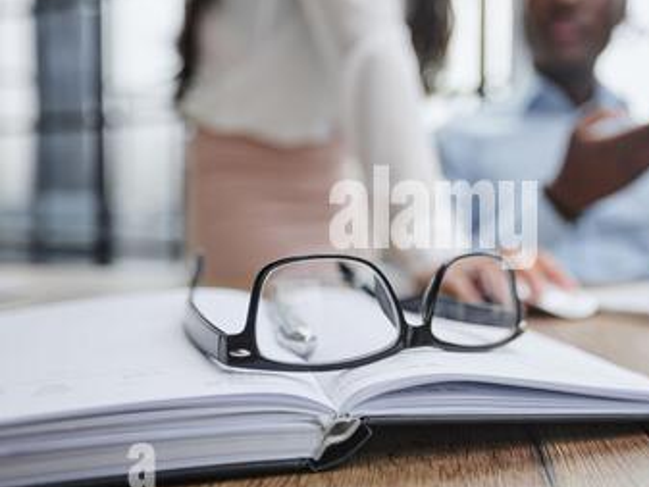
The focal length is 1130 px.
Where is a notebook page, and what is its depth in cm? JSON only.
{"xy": [503, 368], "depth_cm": 40.8}
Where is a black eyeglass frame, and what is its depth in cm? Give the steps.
Pixel: (403, 341)
Endpoints: (187, 333), (522, 310)
Apparent size = √((522 − 187)² + (333 − 310)²) = 336 px
Actual size ≈ 12.2 cm
Distance = focal length × actual size ÷ apparent size = 1130 × 12.2 ÷ 336 = 41.0 cm
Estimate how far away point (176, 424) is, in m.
0.369
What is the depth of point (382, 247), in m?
0.631
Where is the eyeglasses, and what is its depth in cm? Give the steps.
Pixel: (359, 316)
Endpoints: (185, 328), (520, 305)
Apparent size = √((520 − 185)² + (328 − 305)²) = 336 px
Actual size ≈ 14.2 cm
Distance = focal length × actual size ÷ apparent size = 1130 × 14.2 ÷ 336 = 47.8 cm
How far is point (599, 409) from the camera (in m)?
0.408
